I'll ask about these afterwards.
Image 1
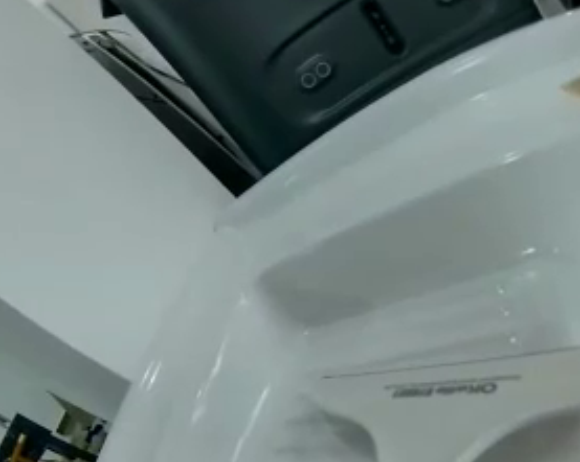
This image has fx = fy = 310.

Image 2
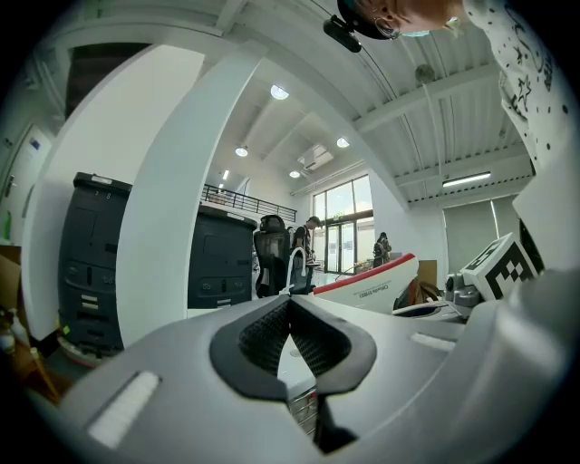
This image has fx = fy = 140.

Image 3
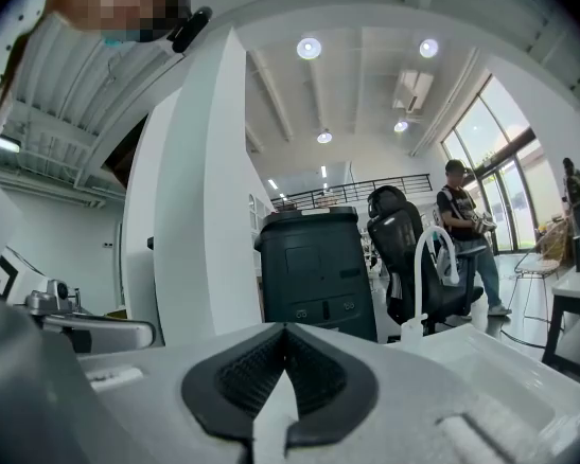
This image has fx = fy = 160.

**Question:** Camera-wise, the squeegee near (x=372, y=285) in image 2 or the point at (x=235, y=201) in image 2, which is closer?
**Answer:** the squeegee near (x=372, y=285) in image 2

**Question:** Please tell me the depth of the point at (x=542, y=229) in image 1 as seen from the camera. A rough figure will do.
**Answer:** roughly 14 centimeters

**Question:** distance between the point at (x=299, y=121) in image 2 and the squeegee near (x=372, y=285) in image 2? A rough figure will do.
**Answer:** roughly 562 centimeters

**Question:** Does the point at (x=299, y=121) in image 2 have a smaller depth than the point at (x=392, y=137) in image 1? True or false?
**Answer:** false

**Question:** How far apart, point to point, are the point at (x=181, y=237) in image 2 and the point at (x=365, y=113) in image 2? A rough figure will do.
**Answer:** roughly 228 centimeters

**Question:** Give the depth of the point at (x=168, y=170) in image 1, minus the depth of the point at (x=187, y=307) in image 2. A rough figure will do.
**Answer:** -28 centimeters

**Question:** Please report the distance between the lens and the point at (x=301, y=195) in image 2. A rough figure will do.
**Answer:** roughly 768 centimeters

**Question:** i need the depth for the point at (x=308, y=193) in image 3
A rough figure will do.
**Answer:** roughly 613 centimeters

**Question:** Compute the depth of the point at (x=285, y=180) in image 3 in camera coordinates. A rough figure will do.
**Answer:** roughly 623 centimeters

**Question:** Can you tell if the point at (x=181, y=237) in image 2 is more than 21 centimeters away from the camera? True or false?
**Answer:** true

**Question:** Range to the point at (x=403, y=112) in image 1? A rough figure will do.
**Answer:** roughly 22 centimeters

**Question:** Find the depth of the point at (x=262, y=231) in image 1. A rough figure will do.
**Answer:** roughly 26 centimeters

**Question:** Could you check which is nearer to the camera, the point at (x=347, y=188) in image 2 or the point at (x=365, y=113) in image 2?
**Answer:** the point at (x=365, y=113) in image 2

